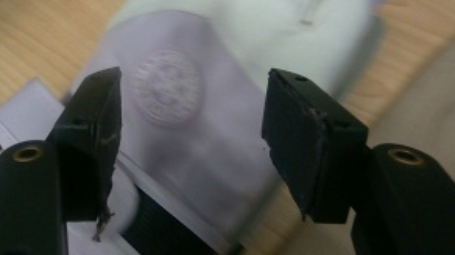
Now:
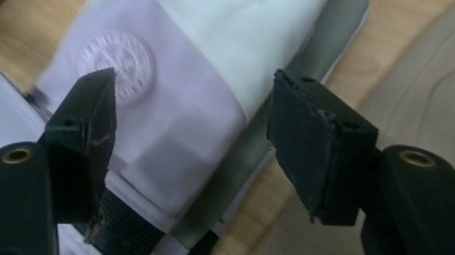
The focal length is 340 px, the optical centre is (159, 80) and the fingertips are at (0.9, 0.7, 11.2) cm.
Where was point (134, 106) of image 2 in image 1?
[186, 126]
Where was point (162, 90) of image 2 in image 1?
[210, 111]
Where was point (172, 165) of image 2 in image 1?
[220, 185]
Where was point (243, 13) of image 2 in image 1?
[292, 41]
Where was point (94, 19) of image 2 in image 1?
[143, 33]
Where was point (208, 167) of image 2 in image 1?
[253, 186]
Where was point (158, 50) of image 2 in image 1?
[207, 72]
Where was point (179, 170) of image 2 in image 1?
[227, 189]
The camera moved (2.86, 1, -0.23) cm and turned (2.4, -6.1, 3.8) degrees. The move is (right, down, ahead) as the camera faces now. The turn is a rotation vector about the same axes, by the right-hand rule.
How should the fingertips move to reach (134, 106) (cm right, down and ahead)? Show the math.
In image 1: (186, 126)
Lens distortion: small
With the camera's turn undone = (186, 126) rotated by (-2.4, 6.1, -3.8) degrees = (227, 138)
Disparity in x = 227 − 134 = 93 px
Pixels from centre = 227 − 159 = 68 px
Depth = (focal length × move right − pixels from centre × move ahead) / disparity = (340 × 2.86 − 68 × (-0.23)) / 93 = (972.4 − (-15.64)) / 93 = 988.04 / 93 = 10.6 cm
Right of the camera = (x − centre x) × depth / focal length = (134 − 159) × 10.6 / 340 = -0.8 cm
Down from the camera = (y − centre y) × depth / focal length = (106 − 80) × 10.6 / 340 = 0.8 cm
Offset = (right, down, depth) − fingertips = (-0.8, 0.8, 10.6) − (0.9, 0.7, 11.2) = (-1.7, 0.1, -0.6) cm
If I closed now, would that point be between the fingertips? yes
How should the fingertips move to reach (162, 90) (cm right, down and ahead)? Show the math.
In image 1: (210, 111)
Lens distortion: small
With the camera's turn undone = (210, 111) rotated by (-2.4, 6.1, -3.8) degrees = (251, 122)
Disparity in x = 251 − 162 = 89 px
Pixels from centre = 251 − 159 = 92 px
Depth = (focal length × move right − pixels from centre × move ahead) / disparity = (340 × 2.86 − 92 × (-0.23)) / 89 = (972.4 − (-21.16)) / 89 = 993.56 / 89 = 11.2 cm
Right of the camera = (x − centre x) × depth / focal length = (162 − 159) × 11.2 / 340 = 0.1 cm
Down from the camera = (y − centre y) × depth / focal length = (90 − 80) × 11.2 / 340 = 0.3 cm
Offset = (right, down, depth) − fingertips = (0.1, 0.3, 11.2) − (0.9, 0.7, 11.2) = (-0.8, -0.4, 0.0) cm
If I closed now, would that point be between the fingertips? yes
